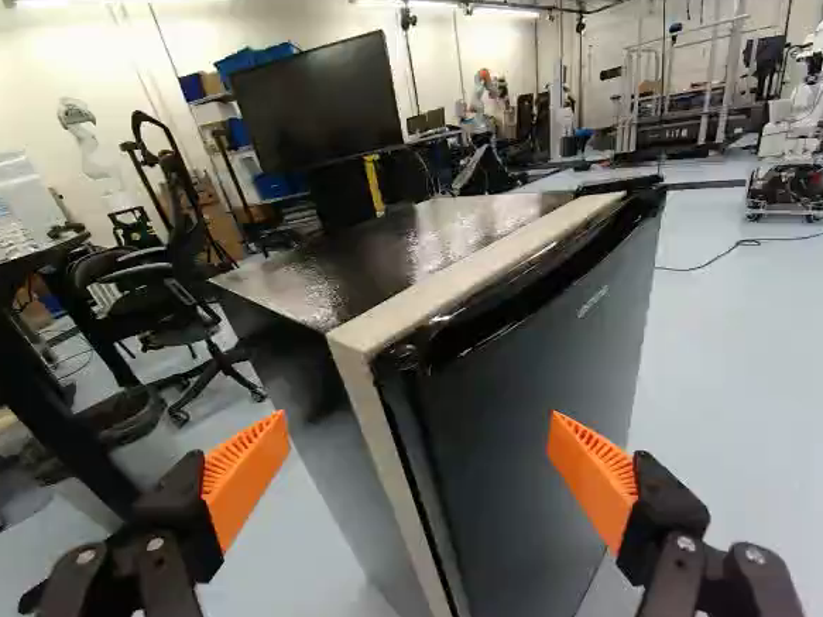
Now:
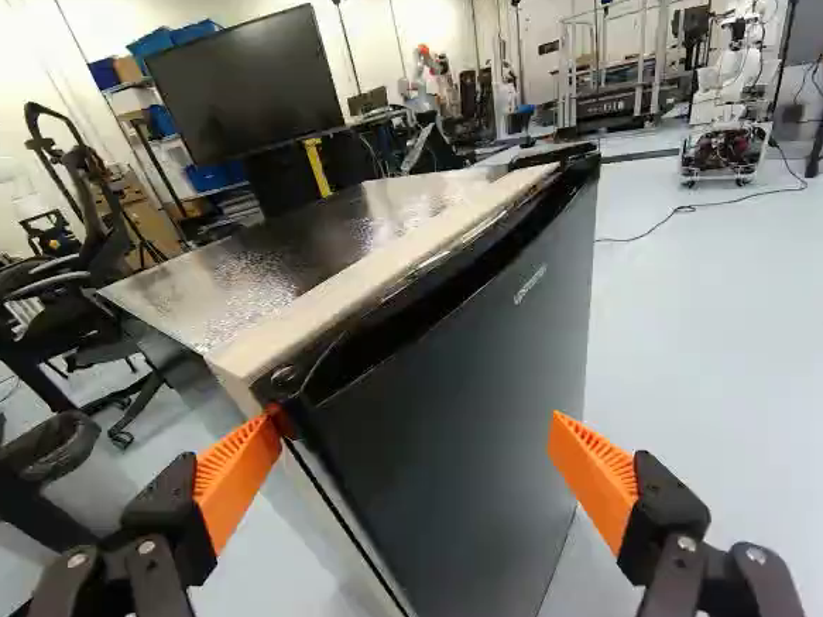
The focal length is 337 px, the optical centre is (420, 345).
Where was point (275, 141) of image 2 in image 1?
[338, 156]
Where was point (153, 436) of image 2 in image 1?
[206, 418]
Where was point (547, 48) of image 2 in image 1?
[609, 74]
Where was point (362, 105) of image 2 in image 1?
[419, 124]
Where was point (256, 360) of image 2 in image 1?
[374, 338]
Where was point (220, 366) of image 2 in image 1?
[341, 342]
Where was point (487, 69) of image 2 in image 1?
[546, 94]
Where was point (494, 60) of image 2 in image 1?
[554, 84]
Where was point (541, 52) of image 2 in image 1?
[603, 78]
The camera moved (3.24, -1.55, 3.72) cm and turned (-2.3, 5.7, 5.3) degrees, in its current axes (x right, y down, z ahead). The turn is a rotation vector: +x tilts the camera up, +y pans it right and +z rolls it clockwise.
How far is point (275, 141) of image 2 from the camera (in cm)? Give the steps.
In image 1: (338, 156)
Lens distortion: small
With the camera's turn undone = (338, 156) rotated by (2.3, -5.7, -5.3) degrees = (280, 142)
Shift in x = 280 - 275 = 5 px, too small to triangulate
Depth by eye ~ 308.5 cm
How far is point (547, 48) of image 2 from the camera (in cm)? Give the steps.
In image 1: (609, 74)
Lens distortion: small
With the camera's turn undone = (609, 74) rotated by (2.3, -5.7, -5.3) degrees = (547, 49)
Shift in y = 49 - 48 = 1 px, too small to triangulate
Depth by eye ~ 730.5 cm
